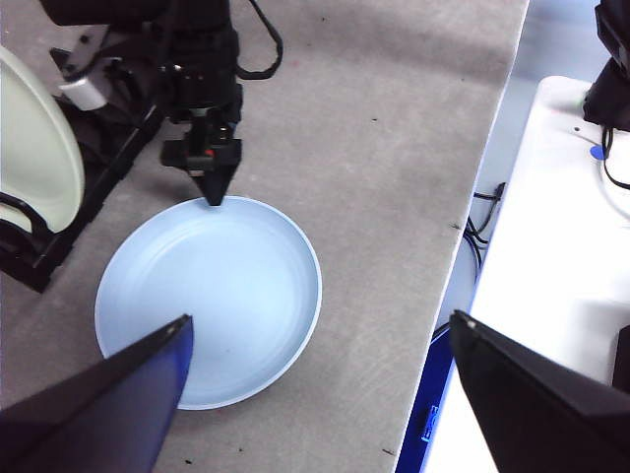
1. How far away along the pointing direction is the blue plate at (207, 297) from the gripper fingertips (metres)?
About 0.26 meters.
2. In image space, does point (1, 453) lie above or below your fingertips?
Below.
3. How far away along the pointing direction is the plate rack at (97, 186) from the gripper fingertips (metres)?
About 0.34 meters.
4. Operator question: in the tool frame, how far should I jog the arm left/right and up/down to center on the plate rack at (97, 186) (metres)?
0.23 meters left, 0.04 meters down.
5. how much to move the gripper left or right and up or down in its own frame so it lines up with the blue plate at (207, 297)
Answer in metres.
0.11 meters left, 0.13 meters down.
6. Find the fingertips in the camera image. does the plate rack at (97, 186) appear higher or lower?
Higher.
